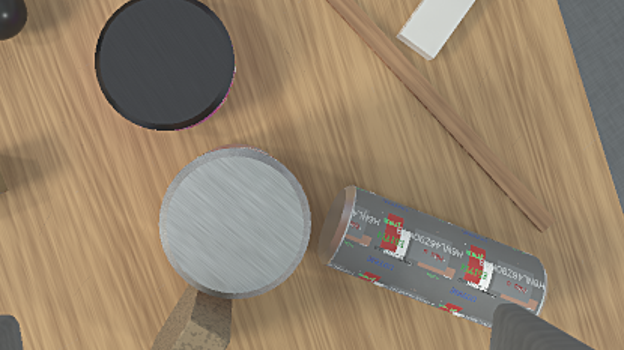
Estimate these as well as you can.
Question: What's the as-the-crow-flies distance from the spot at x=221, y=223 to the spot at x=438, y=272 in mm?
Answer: ~143 mm.

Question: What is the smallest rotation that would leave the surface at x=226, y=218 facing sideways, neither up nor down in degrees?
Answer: ~90 deg.

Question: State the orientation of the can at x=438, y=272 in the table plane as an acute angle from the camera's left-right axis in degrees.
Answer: ~22 deg.

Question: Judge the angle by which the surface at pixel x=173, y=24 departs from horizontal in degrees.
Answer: ~0 deg.

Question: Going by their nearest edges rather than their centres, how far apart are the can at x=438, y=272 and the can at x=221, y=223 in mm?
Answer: ~23 mm.

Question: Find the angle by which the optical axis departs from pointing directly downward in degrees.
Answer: ~8 deg.

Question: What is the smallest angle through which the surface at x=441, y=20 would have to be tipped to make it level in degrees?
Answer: ~0 deg.

